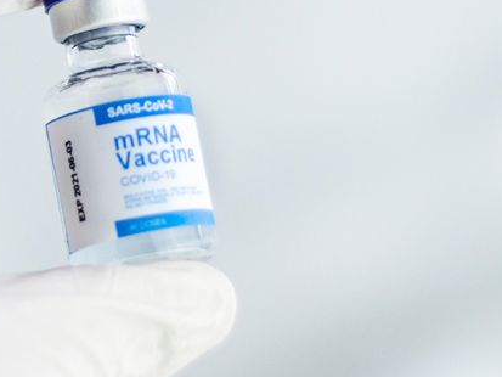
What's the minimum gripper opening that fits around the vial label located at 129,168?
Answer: 0.8 inches
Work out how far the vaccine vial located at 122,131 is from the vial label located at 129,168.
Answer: 0.2 inches
